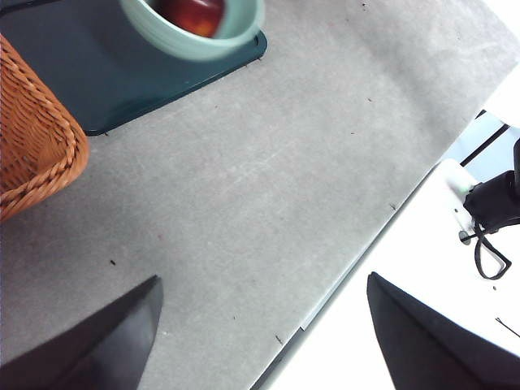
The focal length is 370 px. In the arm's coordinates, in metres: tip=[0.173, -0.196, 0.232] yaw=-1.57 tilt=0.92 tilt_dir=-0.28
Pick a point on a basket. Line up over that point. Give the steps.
Basket: at (44, 144)
Going straight down, the gripper lands at: (178, 354)
Error right in the picture ≈ -0.126 m
Error up in the picture ≈ 0.140 m
Picture right, in the arm's axes = (cos(yaw), sin(yaw)) = (cos(-1.57), sin(-1.57)) = (0.001, -1.000)
Picture up, in the arm's axes = (-sin(yaw), cos(yaw)) = (1.000, 0.001)
Move = error right × picture right + error up × picture up = -0.126 × (0.001, -1.000) + 0.140 × (1.000, 0.001) = (0.140, 0.126) m
Goal = tip + move = (0.173, -0.196) + (0.140, 0.126) = (0.313, -0.070) m
Length of the move = √(0.140² + 0.126²) = 0.188 m
Lined up already (within 0.02 m)? 0.188 ≥ 0.02, so no
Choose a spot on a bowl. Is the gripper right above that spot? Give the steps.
Bowl: at (242, 19)
Going straight down, the gripper lands at: (178, 354)
Error right in the picture ≈ 0.018 m
Error up in the picture ≈ 0.313 m
Picture right, in the arm's axes = (cos(yaw), sin(yaw)) = (cos(-1.57), sin(-1.57)) = (0.001, -1.000)
Picture up, in the arm's axes = (-sin(yaw), cos(yaw)) = (1.000, 0.001)
Move = error right × picture right + error up × picture up = 0.018 × (0.001, -1.000) + 0.313 × (1.000, 0.001) = (0.313, -0.018) m
Goal = tip + move = (0.173, -0.196) + (0.313, -0.018) = (0.486, -0.214) m
Length of the move = √(0.313² + (-0.018)²) = 0.314 m
Lined up (within 0.02 m)? 0.314 ≥ 0.02, so no
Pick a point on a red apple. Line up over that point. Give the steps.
Red apple: at (199, 16)
Going straight down, the gripper lands at: (178, 354)
Error right in the picture ≈ -0.025 m, after correcting for the viewing angle (in raw pixels, the point is right of the landing spot)
Error up in the picture ≈ 0.314 m
Picture right, in the arm's axes = (cos(yaw), sin(yaw)) = (cos(-1.57), sin(-1.57)) = (0.001, -1.000)
Picture up, in the arm's axes = (-sin(yaw), cos(yaw)) = (1.000, 0.001)
Move = error right × picture right + error up × picture up = -0.025 × (0.001, -1.000) + 0.314 × (1.000, 0.001) = (0.314, 0.025) m
Goal = tip + move = (0.173, -0.196) + (0.314, 0.025) = (0.487, -0.171) m
Length of the move = √(0.314² + 0.025²) = 0.315 m
Lined up already (within 0.02 m)? 0.315 ≥ 0.02, so no
